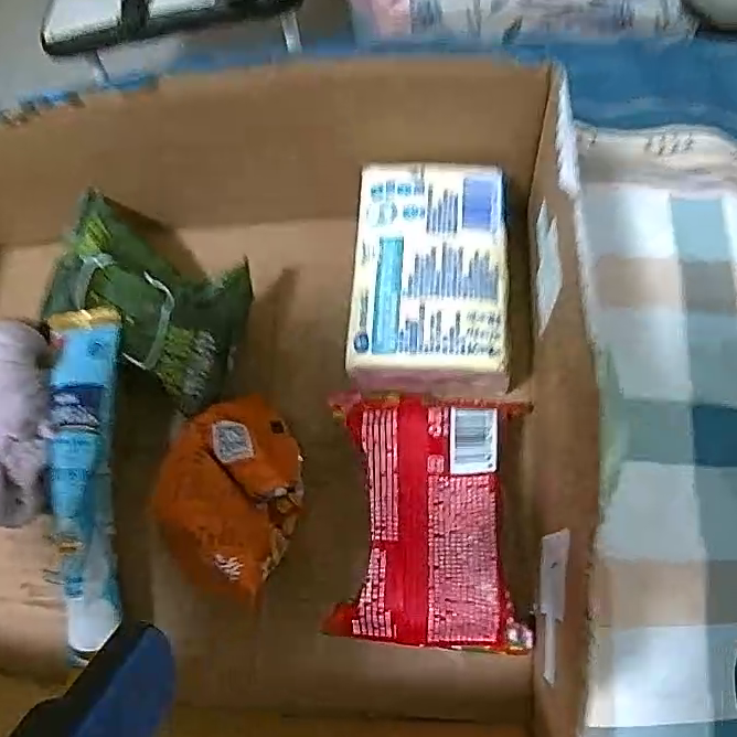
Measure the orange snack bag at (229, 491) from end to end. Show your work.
Real span ≈ 7.9 cm
Edge pixels: (192, 578), (267, 404)
Span in pixels = sqrt((267 - 192)^2 + (578 - 404)^2) = 189 px
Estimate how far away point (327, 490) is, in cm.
29.7
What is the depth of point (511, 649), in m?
0.264
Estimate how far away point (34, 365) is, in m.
0.284
